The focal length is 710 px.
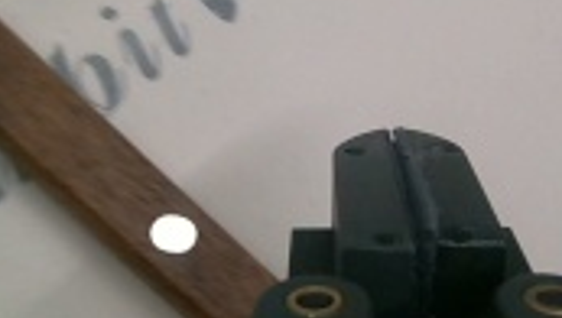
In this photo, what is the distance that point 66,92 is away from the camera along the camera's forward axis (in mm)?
122

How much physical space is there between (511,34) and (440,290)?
0.091 metres

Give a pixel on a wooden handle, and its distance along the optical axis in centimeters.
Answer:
[69, 160], 11.7 centimeters

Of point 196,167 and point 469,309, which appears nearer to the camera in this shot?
point 469,309

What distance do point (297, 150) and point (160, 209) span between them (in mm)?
29

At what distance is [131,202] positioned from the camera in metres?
0.116

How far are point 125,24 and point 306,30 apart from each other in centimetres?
3.6

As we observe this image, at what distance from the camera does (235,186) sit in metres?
0.126

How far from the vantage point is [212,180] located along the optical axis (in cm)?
12.6

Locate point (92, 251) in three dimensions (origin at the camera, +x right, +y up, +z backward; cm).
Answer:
(-3.1, -1.5, -11.7)

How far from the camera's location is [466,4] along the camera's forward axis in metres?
0.152

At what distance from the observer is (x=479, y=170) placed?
0.135 m

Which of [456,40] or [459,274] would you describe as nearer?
[459,274]

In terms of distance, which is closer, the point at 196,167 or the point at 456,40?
the point at 196,167

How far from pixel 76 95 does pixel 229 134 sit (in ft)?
0.090

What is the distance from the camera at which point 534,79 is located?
147 millimetres

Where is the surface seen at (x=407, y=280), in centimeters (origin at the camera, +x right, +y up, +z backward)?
(1.4, -1.3, -7.5)

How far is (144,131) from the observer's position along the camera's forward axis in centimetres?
12.8
